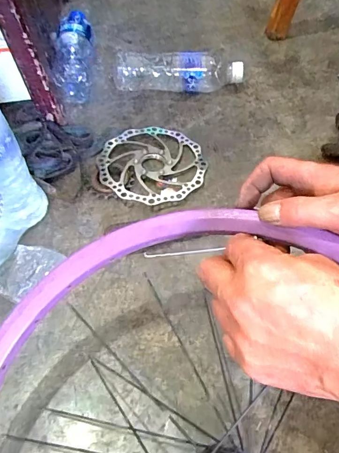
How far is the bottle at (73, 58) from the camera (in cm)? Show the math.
Endpoints: (75, 10), (70, 104)
Physical size ≈ 16.5 cm
Size in pixels = √((75 − 70)² + (104 − 10)²) = 94 px
Focal length ≈ 380 px
Depth = focal length × physical size ÷ size in pixels = 380 × 16.5 ÷ 94 = 66.7 cm
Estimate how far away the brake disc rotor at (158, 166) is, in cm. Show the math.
Endpoints: (95, 165), (207, 165)
Physical size ≈ 16.3 cm
Size in pixels = 207 − 95 = 112 px
Depth = focal length × physical size ÷ size in pixels = 380 × 16.3 ÷ 112 = 55.3 cm
